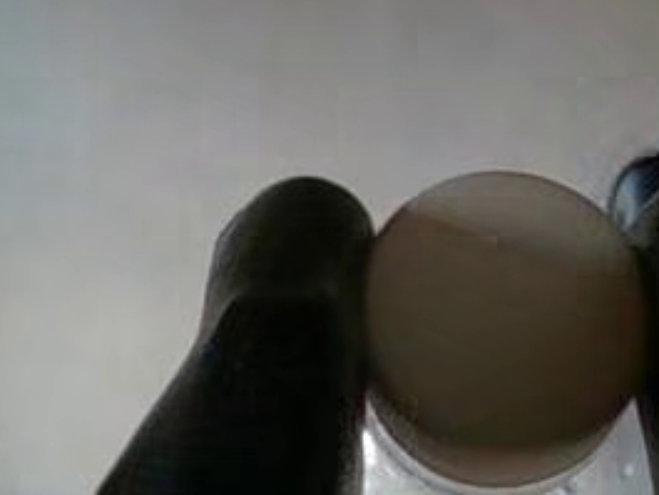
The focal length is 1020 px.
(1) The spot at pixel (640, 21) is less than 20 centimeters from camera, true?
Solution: No
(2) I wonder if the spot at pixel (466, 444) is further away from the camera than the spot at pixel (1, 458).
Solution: No
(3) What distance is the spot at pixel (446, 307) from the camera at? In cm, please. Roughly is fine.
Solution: 9 centimeters
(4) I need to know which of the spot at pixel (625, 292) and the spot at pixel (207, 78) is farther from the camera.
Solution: The spot at pixel (207, 78)
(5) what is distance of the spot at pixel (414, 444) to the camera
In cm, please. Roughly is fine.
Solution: 9 centimeters
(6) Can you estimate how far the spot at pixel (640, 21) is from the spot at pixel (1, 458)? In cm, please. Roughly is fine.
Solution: 49 centimeters
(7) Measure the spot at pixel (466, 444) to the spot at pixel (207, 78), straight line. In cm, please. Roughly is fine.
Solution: 56 centimeters
